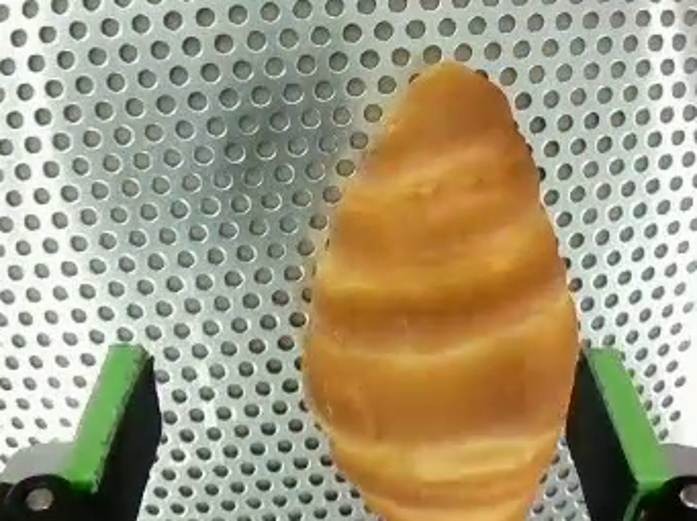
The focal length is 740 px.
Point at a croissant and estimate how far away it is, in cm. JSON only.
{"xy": [440, 346], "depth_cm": 15.8}
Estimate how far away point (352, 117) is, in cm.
19.1
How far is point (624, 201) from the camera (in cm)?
20.7
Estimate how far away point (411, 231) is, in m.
0.164
